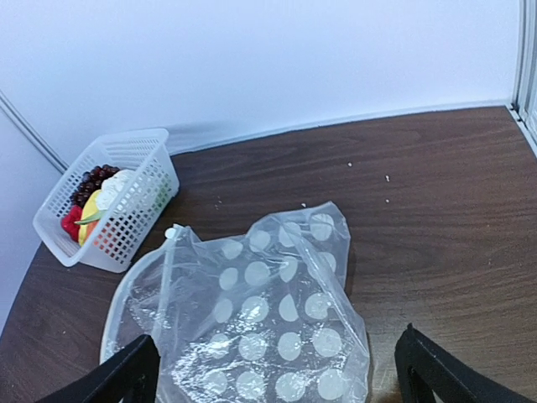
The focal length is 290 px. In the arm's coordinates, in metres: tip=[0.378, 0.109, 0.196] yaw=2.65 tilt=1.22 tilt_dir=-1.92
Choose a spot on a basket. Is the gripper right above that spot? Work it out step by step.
Basket: pixel (116, 238)
Going straight down, the gripper lands at: (349, 390)
Gap right in the picture ≈ -0.291 m
Gap up in the picture ≈ 0.198 m
Picture right, in the arm's axes = (cos(yaw), sin(yaw)) = (cos(2.65), sin(2.65)) = (-0.882, 0.472)
Picture up, in the arm's axes = (-sin(yaw), cos(yaw)) = (-0.472, -0.882)
Move = gap right * picture right + gap up * picture up = -0.291 * (-0.882, 0.472) + 0.198 * (-0.472, -0.882) = (0.163, -0.312) m
Target = tip + move = (0.378, 0.109) + (0.163, -0.312) = (0.541, -0.203) m
Length of the move = sqrt(0.163^2 + (-0.312)^2) = 0.352 m
Lined up (within 0.02 m)? 0.352 >= 0.02, so no
